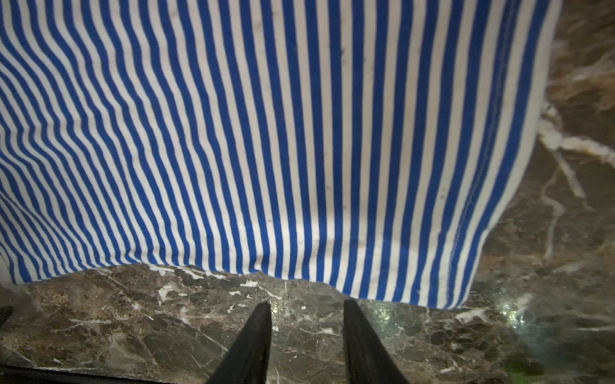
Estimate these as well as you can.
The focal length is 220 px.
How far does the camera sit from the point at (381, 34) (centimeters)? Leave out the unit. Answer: 9.0
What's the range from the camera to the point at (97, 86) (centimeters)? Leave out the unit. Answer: 11.3
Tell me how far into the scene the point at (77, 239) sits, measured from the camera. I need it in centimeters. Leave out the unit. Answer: 15.8
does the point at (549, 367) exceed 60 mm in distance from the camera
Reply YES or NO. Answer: YES
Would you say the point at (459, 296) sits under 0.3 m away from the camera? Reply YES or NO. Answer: YES
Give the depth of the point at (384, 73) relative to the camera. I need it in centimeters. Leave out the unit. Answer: 9.5
